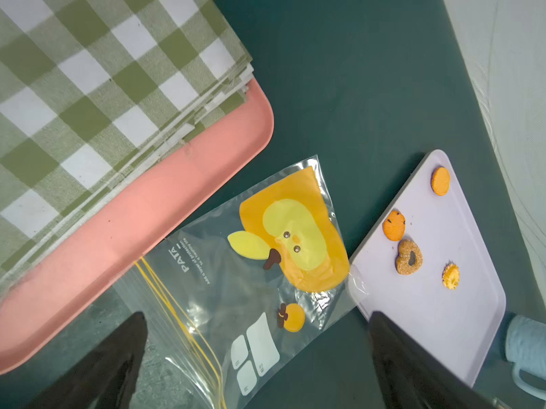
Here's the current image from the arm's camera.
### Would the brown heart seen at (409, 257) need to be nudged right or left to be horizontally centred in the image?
left

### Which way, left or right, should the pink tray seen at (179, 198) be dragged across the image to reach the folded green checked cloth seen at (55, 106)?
left

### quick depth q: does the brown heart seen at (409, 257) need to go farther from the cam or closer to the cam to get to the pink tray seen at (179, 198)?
closer

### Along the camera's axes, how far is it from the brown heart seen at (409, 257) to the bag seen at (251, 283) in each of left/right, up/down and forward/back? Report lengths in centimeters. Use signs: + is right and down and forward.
-23.0, 0.2, -9.5

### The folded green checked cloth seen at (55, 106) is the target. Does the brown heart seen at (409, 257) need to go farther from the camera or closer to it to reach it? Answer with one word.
closer

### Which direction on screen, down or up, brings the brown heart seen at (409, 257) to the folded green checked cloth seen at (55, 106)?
up

